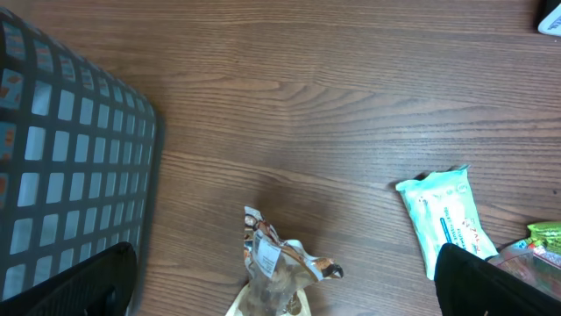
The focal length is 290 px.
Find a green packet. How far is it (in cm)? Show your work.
Location: (436, 197)
Edges: (416, 231), (476, 210)
Apparent size = sqrt((476 - 416)^2 + (231 - 210)^2) = 64 px
True size ≈ 7.0 cm
Distance = focal length * true size / apparent size = 290 * 7.0 / 64 = 31.7 cm
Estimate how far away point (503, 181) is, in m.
0.345
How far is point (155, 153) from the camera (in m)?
0.419
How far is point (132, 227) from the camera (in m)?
0.361
